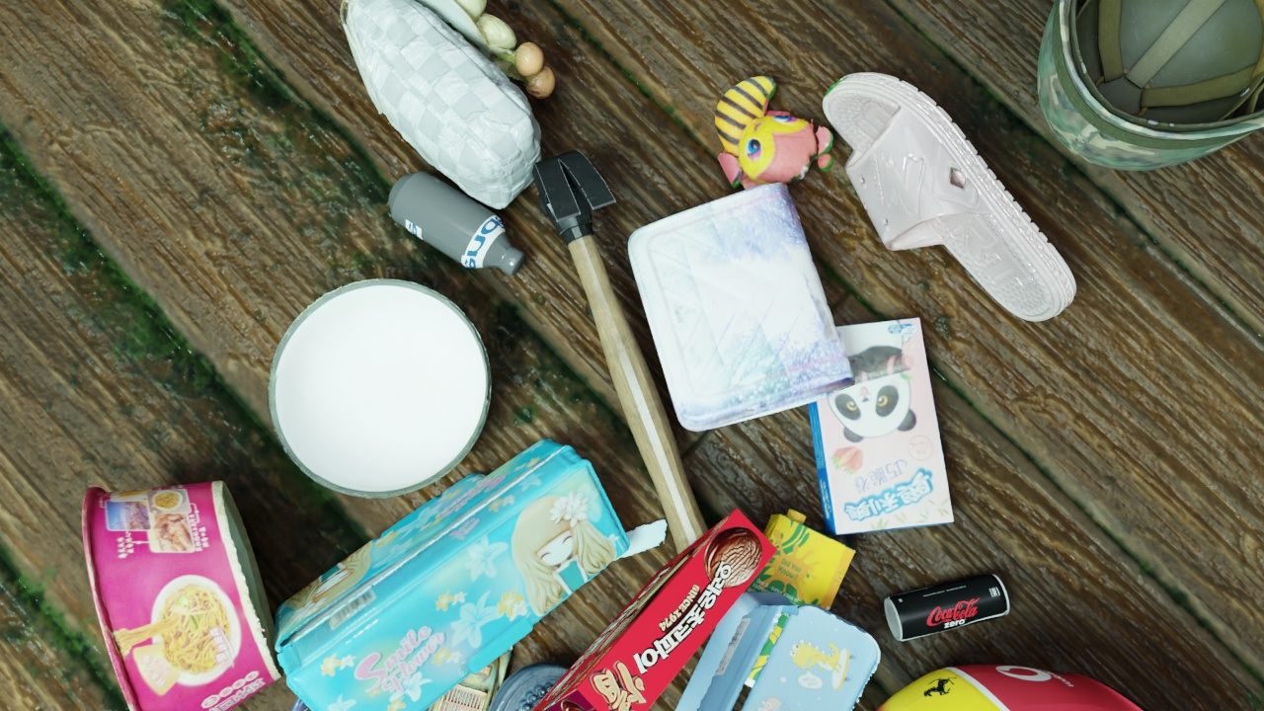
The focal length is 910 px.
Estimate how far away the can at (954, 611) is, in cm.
65.1
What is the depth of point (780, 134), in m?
0.68
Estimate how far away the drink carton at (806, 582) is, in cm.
64.7
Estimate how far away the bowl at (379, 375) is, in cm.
65.6
